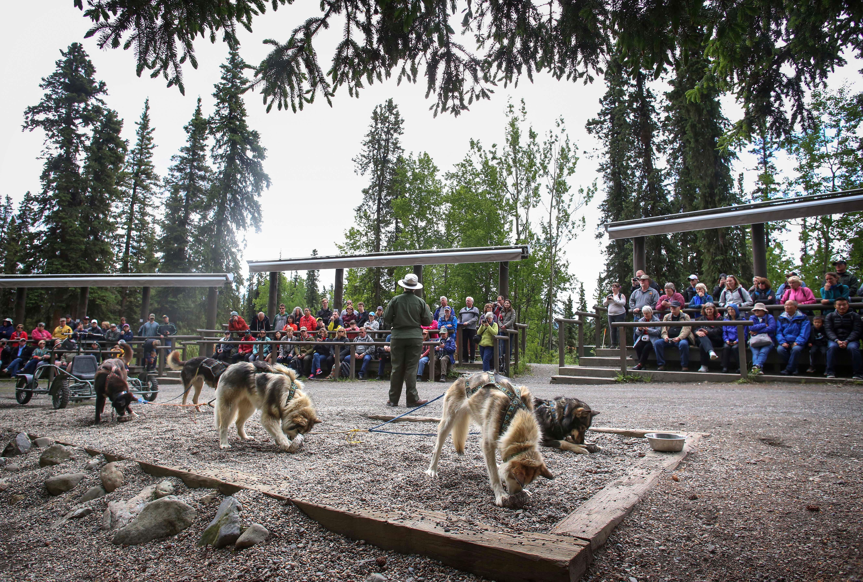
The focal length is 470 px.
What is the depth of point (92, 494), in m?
4.004
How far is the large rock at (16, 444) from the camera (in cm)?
569.1
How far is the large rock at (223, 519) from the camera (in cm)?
296.1
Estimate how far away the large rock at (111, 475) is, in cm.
410.4
